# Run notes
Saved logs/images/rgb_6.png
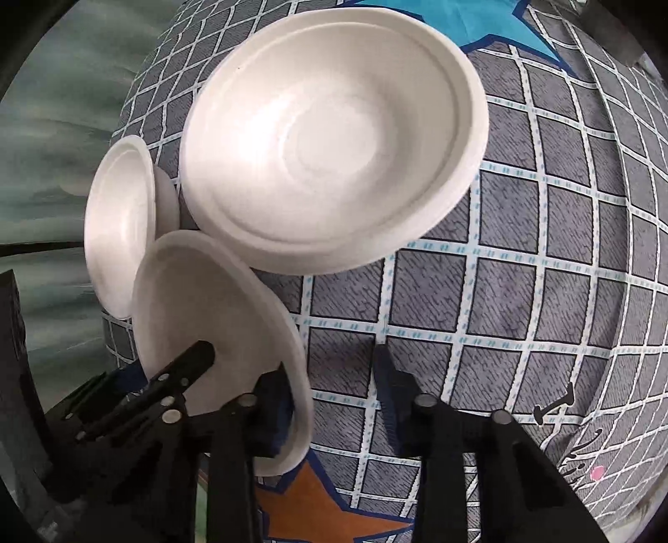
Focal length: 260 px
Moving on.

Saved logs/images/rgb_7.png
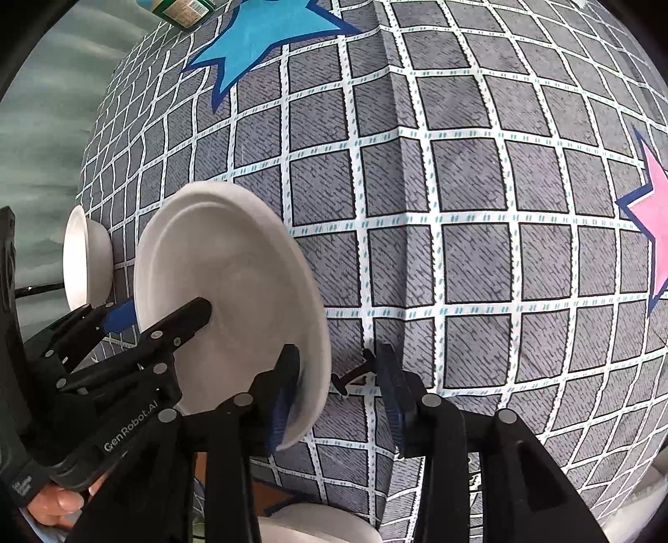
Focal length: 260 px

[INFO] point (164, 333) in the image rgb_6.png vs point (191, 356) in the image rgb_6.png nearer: point (191, 356) in the image rgb_6.png
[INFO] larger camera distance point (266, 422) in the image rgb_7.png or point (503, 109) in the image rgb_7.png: point (503, 109) in the image rgb_7.png
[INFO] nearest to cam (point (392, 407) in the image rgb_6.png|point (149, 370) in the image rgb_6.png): point (392, 407) in the image rgb_6.png
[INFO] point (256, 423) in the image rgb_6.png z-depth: 0.07 m
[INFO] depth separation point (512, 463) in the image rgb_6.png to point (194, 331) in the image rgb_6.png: 0.11 m
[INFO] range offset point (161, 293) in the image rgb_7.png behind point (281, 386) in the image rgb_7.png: 0.06 m
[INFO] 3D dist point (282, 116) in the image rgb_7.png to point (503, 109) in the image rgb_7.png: 0.14 m
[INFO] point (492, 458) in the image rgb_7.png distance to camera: 0.05 m
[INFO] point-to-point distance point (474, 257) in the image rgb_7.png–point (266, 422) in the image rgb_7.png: 0.11 m
